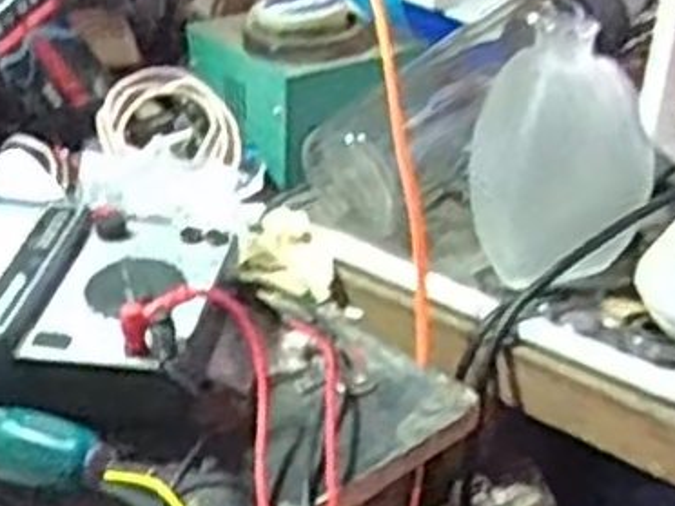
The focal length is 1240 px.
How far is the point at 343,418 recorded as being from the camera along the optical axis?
21.85 inches

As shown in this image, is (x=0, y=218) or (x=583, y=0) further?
(x=583, y=0)

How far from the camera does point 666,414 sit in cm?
54.7

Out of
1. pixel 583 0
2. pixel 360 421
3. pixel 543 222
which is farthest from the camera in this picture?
pixel 583 0

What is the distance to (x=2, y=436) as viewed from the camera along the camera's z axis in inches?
19.41

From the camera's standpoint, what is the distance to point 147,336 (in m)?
0.508

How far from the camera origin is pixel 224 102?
0.753 metres

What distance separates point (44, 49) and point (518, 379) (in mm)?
327

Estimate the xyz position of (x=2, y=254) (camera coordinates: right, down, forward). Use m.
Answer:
(-0.153, 0.001, 0.558)

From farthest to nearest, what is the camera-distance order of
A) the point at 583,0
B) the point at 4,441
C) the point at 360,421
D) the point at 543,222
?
the point at 583,0, the point at 543,222, the point at 360,421, the point at 4,441

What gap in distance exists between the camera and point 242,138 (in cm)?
75.1

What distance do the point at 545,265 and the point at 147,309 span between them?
21.6 cm

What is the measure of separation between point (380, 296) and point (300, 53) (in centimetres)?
15.6

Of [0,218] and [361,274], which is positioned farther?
[361,274]

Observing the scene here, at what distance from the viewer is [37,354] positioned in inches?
20.39

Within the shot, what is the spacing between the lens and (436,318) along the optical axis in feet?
2.026

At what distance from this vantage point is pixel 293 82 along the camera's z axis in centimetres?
69.4

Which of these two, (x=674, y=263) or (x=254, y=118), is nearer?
(x=674, y=263)

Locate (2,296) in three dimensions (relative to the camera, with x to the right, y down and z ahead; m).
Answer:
(-0.147, 0.019, 0.534)

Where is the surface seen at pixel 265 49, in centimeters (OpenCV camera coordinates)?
(-4.2, -11.8, 71.6)

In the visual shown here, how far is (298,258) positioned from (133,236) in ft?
0.381

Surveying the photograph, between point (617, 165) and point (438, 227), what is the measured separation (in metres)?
0.116

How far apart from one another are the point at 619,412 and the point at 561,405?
3.0 centimetres
